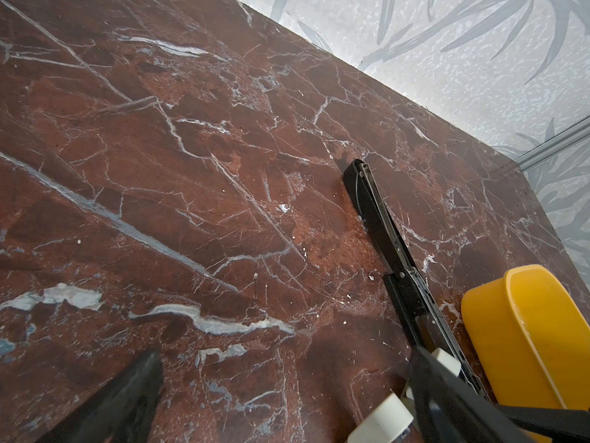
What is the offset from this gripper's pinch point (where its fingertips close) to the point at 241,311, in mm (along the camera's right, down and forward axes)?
(-39, 18, 108)

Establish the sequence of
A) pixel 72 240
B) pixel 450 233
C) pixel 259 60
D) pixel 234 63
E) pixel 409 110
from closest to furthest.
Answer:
pixel 72 240 < pixel 234 63 < pixel 259 60 < pixel 450 233 < pixel 409 110

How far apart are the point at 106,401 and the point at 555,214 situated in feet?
3.238

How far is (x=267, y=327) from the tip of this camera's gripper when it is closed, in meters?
0.119

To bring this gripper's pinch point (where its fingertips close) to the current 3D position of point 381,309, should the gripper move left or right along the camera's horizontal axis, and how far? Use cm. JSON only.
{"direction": "right", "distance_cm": 9.7}

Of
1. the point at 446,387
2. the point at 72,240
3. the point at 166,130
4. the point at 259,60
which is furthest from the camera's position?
the point at 259,60

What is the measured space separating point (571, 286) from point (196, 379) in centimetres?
73.9

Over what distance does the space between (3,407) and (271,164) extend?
0.840ft

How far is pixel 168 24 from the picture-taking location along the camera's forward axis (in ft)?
1.007

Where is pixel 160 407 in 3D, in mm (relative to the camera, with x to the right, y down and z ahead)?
(-86, 110, 154)

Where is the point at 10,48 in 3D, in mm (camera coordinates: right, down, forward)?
(-245, -139, 202)

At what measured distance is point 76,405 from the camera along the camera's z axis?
0.137m

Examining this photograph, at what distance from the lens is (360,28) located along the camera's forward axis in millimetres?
490

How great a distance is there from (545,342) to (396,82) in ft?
1.690

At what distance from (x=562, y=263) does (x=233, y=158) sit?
0.734m

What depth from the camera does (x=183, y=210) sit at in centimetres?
21.5

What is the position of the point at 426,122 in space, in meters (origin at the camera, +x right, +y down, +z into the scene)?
(0.286, -0.204, 0.557)

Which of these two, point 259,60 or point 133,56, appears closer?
point 133,56

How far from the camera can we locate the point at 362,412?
8.47 inches

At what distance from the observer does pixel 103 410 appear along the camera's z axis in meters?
0.064

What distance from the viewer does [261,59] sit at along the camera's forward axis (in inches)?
14.53

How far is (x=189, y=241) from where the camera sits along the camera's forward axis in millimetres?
206

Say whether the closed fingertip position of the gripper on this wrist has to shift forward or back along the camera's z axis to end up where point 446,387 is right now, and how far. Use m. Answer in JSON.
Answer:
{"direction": "back", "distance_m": 0.020}

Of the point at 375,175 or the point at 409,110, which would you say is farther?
the point at 409,110

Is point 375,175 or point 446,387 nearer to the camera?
point 446,387

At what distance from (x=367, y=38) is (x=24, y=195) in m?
0.576

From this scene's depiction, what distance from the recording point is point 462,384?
0.075m
